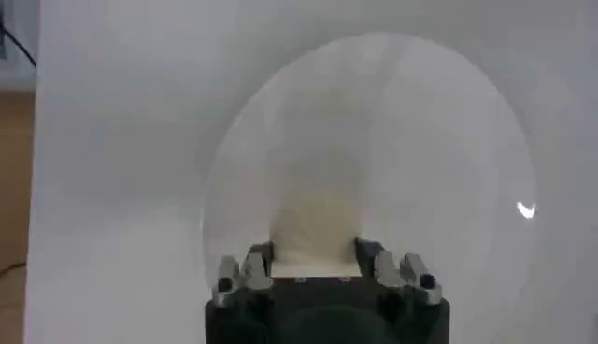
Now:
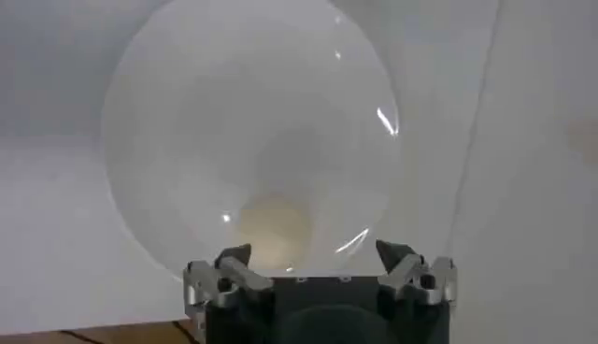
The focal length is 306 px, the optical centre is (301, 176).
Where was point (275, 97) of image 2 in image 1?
[383, 164]
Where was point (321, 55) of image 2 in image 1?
[436, 107]
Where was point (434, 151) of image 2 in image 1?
[578, 203]
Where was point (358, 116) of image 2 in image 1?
[481, 173]
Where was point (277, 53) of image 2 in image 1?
[385, 113]
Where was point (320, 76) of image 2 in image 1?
[435, 132]
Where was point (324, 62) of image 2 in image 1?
[439, 115]
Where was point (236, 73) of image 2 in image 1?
[339, 143]
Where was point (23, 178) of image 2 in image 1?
[125, 282]
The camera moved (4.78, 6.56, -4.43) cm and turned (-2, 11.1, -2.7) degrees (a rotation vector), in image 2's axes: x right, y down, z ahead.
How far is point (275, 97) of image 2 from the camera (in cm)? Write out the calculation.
In image 1: (383, 164)
Lens distortion: small
With the camera's turn undone = (383, 164) rotated by (2, -11.1, 2.7) degrees = (323, 156)
Shift in y = 156 − 97 = 59 px
Pixels from centre = 156 − 176 = -20 px
Depth = (focal length × move down − pixels from centre × move ahead) / shift = (306 × 6.56 − (-20) × (-4.43)) / 59 = (2007.36 − 88.6) / 59 = 1918.76 / 59 = 32.5 cm
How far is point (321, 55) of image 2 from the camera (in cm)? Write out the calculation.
In image 1: (436, 107)
Lens distortion: small
With the camera's turn undone = (436, 107) rotated by (2, -11.1, 2.7) degrees = (374, 105)
Shift in x = 374 − 321 = 53 px
Pixels from centre = 374 − 301 = 73 px
Depth = (focal length × move right − pixels from centre × move ahead) / shift = (306 × 4.78 − 73 × (-4.43)) / 53 = (1462.68 − (-323.39)) / 53 = 1786.07 / 53 = 33.7 cm
